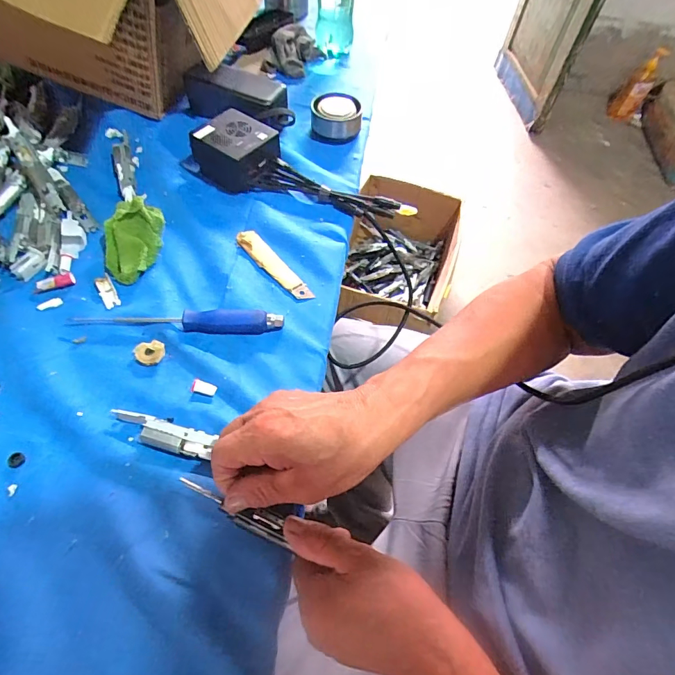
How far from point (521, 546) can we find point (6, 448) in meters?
0.39

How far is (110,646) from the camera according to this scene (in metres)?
0.26

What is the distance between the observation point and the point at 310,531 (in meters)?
0.28

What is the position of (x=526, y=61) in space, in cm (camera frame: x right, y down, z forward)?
(73.5, -107.7, 160.8)

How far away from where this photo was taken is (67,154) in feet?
1.61

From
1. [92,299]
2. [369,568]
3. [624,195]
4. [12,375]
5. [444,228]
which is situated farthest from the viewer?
[624,195]

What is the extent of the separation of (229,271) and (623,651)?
1.311 feet

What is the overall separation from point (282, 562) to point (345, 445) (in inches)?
4.25

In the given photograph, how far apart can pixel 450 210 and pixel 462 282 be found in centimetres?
20.9

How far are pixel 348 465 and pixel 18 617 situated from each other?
0.23 meters

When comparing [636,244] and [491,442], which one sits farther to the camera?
[491,442]

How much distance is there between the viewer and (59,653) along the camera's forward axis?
25.0 cm

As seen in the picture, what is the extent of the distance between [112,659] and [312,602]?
12.6 cm

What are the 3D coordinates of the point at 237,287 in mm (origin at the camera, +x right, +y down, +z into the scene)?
(-98, -49, 405)

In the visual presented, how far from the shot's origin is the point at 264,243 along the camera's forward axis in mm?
442

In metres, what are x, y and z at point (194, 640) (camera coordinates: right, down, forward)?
(-0.092, 0.194, 0.264)

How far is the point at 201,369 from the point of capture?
36.3cm

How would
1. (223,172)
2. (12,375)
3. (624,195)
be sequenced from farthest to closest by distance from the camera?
(624,195)
(223,172)
(12,375)

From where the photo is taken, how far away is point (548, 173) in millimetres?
1497

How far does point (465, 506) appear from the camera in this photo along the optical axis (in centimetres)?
37.2

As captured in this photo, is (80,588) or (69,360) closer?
(80,588)

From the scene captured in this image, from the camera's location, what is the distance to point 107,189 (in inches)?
18.29

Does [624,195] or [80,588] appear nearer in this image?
[80,588]
